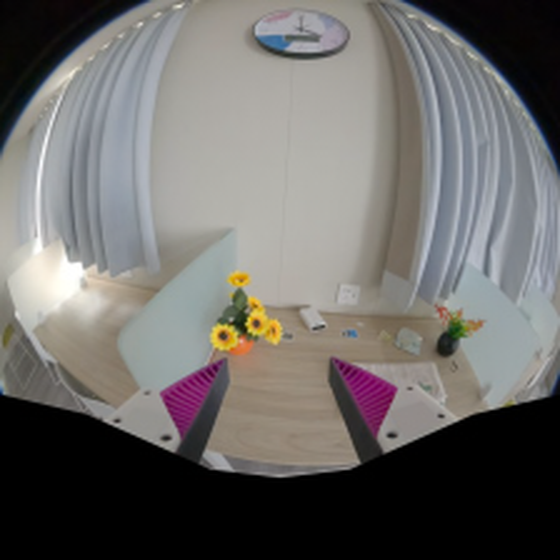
1. Estimate the camera's range to the small plant near column 453, row 328.
1. 115.9cm 2. 219.3cm 3. 61.3cm
3
2. Estimate the camera's range to the wooden table near column 281, row 413.
1. 48.0cm 2. 29.7cm 3. 77.7cm
1
3. Estimate the camera's range to the point at column 323, row 153.
1. 14.6cm 2. 30.1cm 3. 62.2cm
3
4. Estimate the camera's range to the point at column 123, row 213.
1. 311.1cm 2. 67.1cm 3. 186.6cm 4. 111.9cm
2
5. Estimate the camera's range to the point at column 386, row 286.
1. 153.3cm 2. 73.2cm 3. 105.9cm
2
6. Estimate the camera's range to the point at column 366, row 326.
1. 632.6cm 2. 81.9cm 3. 320.0cm 4. 161.9cm
2
